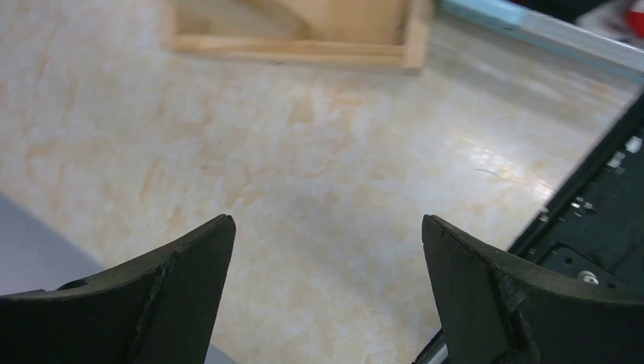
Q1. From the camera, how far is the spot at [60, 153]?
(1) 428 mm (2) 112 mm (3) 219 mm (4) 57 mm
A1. 1

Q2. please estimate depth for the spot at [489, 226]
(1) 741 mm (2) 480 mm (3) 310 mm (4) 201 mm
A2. 3

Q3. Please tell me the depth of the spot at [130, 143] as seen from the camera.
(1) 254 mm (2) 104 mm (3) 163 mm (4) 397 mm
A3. 4

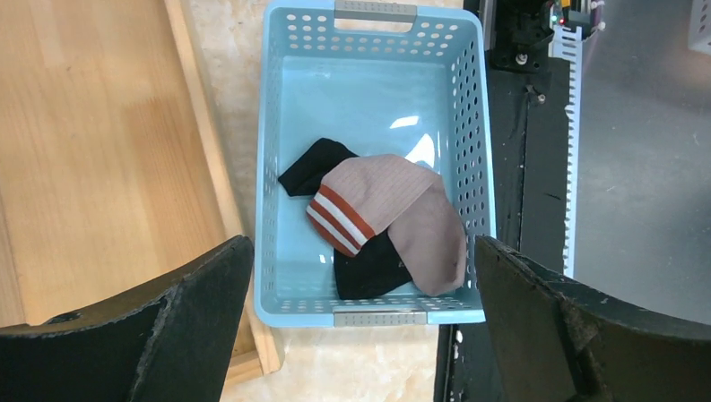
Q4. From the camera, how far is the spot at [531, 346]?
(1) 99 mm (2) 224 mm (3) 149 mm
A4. 1

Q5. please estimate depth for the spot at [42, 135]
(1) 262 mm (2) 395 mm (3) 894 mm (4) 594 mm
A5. 2

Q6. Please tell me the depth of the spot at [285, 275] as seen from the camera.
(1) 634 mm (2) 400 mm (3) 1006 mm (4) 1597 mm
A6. 2

